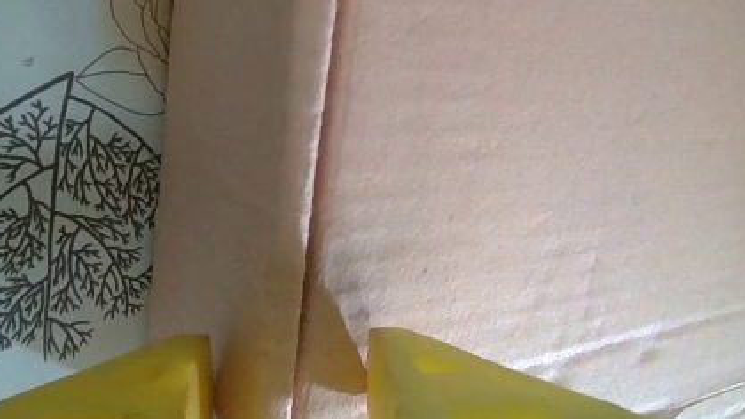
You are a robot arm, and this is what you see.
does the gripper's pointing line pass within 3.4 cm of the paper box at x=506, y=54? no
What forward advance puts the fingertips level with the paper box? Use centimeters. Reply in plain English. Estimated 2.3 cm.
